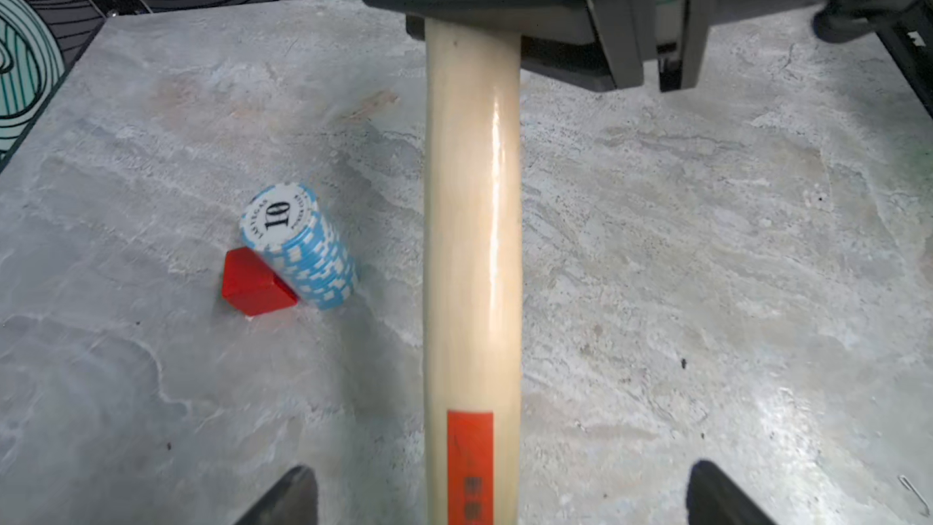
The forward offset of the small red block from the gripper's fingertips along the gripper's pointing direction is 0.157m.
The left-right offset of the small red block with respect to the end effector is 0.147m to the left.
